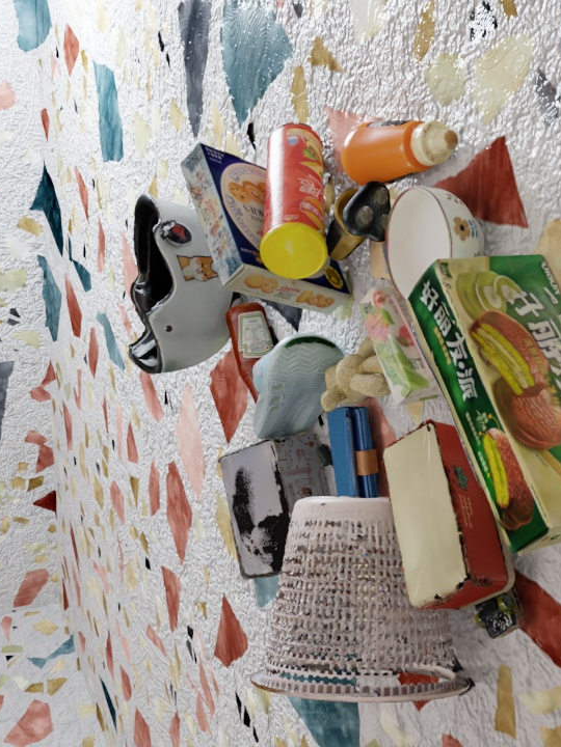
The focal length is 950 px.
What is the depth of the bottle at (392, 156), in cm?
94.0
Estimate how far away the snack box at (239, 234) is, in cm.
111.6
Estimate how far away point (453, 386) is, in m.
0.83
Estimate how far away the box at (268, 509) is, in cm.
133.3
